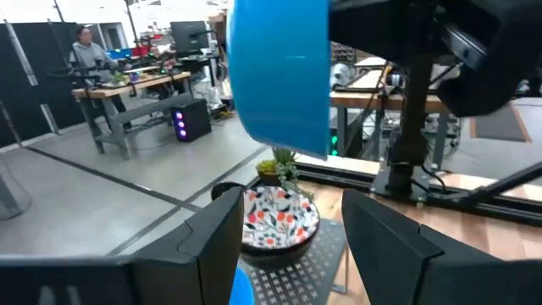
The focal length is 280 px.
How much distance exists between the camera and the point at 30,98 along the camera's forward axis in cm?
427.8

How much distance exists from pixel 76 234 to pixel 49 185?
4.222ft

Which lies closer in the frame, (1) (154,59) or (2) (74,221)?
(2) (74,221)

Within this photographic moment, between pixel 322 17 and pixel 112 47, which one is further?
pixel 112 47

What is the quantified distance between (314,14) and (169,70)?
13.806ft

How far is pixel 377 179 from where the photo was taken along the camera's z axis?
0.718m

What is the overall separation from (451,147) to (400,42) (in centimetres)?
295.5

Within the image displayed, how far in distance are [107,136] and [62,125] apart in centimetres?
173.0

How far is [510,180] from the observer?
20.78 inches

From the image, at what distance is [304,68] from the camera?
0.104m

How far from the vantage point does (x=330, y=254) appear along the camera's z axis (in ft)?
1.175

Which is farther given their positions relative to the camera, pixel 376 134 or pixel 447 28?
pixel 376 134

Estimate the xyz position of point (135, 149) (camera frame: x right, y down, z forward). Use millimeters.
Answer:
(-1901, -69, 3770)

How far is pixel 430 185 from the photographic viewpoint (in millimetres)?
668

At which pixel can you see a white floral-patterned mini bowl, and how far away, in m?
(278, 216), 0.386 m

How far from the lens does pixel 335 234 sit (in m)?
0.391

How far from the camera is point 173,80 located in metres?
3.722

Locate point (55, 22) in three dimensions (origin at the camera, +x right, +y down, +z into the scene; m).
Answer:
(-3.360, -2.042, 4.192)
